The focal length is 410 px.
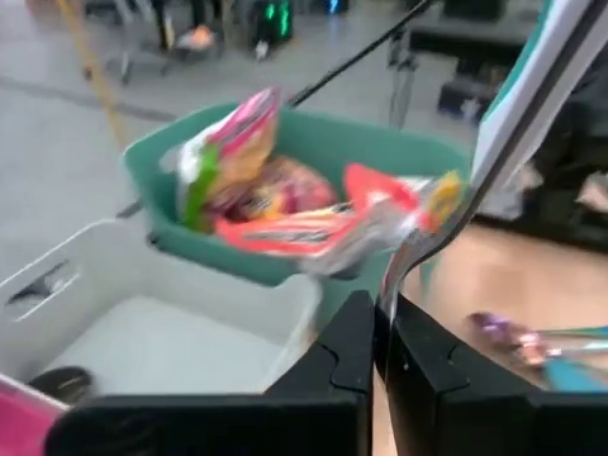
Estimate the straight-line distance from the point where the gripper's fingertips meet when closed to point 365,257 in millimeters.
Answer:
170

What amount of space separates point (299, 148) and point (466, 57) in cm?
48.9

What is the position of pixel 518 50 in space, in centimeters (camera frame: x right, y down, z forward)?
(36.8, -30.5, 67.7)

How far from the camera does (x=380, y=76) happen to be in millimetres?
3712

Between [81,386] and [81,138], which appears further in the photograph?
[81,138]

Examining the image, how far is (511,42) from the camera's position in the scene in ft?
2.225

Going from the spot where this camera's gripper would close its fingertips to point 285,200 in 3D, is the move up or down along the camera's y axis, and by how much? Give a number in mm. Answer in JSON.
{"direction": "up", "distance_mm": 45}

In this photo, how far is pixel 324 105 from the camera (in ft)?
10.220

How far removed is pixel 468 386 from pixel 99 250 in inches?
13.02

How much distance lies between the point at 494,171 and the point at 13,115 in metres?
3.512

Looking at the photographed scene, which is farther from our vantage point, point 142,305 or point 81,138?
point 81,138

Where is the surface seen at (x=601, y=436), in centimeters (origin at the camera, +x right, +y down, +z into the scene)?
(2.6, 1.8, 3.4)

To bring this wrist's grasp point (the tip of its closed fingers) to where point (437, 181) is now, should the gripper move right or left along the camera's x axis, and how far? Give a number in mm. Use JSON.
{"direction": "right", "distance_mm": 102}

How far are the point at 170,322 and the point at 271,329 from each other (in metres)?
0.091

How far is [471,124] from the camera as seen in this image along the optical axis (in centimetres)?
287.3

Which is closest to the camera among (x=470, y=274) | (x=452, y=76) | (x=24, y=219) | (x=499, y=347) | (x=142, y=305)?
(x=499, y=347)

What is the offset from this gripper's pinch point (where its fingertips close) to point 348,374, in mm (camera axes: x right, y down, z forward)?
(-11, 2, -46)

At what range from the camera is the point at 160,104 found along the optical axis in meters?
3.104

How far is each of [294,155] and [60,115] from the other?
3.032 meters

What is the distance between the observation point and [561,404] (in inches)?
1.30

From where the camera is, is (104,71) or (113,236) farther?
(104,71)

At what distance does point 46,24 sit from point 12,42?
0.782 meters

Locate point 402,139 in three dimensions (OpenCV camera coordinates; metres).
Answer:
(0.096, -0.086, 0.395)

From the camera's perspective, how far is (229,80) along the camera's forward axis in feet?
11.676

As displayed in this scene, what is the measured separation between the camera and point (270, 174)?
399 mm

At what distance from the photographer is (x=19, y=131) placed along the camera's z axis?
8.839 feet

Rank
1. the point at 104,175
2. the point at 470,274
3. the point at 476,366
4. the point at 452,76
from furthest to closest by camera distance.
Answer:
the point at 452,76 → the point at 104,175 → the point at 470,274 → the point at 476,366
